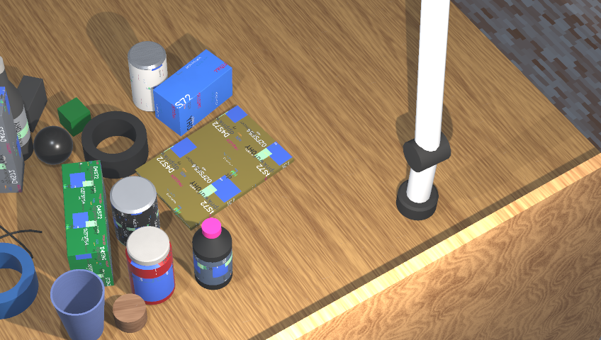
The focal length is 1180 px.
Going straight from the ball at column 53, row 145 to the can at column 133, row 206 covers 0.7 feet.
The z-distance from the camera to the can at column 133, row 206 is 6.1 feet.
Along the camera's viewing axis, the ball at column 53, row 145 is 6.6 feet out.
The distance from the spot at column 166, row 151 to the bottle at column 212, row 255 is 1.0 feet.
